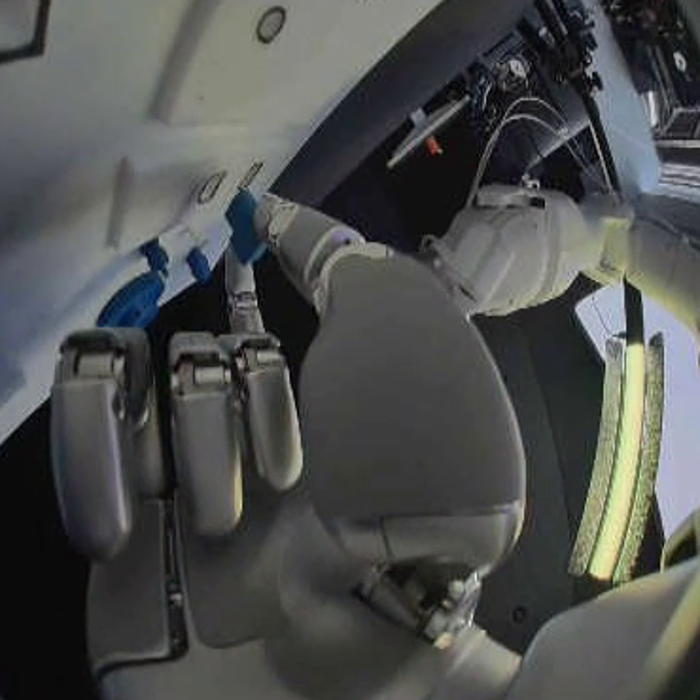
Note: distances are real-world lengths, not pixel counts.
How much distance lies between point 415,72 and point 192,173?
0.908 feet

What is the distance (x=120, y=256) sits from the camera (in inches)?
3.91

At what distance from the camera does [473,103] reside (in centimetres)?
104.4

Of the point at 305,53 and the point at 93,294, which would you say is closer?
the point at 305,53

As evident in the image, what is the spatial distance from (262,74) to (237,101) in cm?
1.3

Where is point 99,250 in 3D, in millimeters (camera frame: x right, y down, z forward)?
(-119, -35, 79)

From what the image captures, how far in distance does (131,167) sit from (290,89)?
81mm

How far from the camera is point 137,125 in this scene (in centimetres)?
5.0

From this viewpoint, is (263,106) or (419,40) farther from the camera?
(419,40)

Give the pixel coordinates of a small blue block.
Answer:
(243, 220)

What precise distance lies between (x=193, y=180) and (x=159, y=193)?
21mm

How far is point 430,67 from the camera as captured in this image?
0.234 m

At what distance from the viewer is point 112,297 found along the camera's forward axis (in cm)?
12.3

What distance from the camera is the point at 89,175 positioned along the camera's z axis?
4.6cm

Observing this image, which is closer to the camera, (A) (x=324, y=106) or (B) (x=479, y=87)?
(A) (x=324, y=106)

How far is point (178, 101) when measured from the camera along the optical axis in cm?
5.1

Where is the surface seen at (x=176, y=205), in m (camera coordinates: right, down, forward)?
(-0.088, -0.059, 0.101)

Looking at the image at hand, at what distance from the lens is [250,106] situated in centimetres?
8.3
